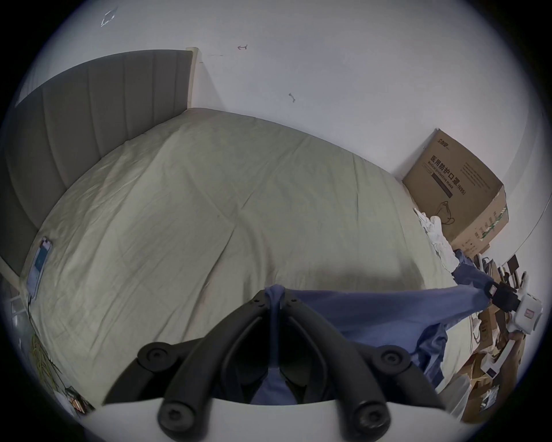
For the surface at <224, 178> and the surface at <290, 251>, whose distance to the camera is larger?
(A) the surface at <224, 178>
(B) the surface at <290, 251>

A

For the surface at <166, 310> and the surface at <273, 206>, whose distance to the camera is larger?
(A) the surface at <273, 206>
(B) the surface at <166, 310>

A

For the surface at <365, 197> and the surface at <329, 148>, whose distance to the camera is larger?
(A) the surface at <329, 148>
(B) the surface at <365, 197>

A

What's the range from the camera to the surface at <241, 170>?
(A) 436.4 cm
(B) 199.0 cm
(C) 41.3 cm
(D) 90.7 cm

C

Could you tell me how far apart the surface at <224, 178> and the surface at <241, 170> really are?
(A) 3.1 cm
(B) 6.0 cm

B

